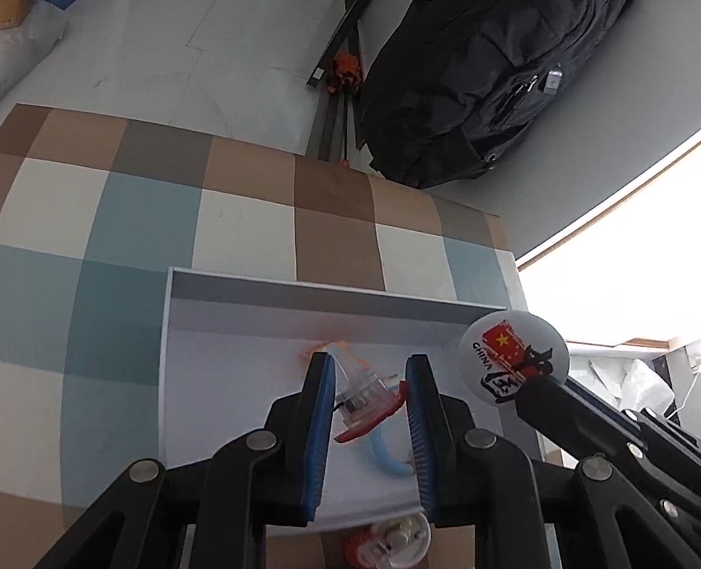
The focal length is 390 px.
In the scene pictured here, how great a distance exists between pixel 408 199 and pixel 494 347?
206 mm

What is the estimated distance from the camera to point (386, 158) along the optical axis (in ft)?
1.75

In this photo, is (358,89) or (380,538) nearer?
(380,538)

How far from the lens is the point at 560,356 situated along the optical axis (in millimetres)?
119

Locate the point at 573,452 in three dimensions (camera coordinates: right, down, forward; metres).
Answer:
(0.073, 0.057, 0.104)

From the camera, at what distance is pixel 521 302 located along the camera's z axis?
1.067 feet

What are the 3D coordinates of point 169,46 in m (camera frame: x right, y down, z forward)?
(-0.516, -0.657, 0.845)

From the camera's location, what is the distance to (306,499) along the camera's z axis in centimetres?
6.8

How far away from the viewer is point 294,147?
88.5 cm

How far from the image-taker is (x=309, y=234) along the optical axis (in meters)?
0.25

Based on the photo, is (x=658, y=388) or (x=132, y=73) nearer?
(x=132, y=73)

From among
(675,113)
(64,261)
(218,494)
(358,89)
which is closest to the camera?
(218,494)

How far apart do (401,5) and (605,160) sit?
33.39 inches

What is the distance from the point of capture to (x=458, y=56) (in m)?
0.38

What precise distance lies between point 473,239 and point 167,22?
1157 mm

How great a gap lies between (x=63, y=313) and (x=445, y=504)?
188mm

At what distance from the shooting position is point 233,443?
78 millimetres
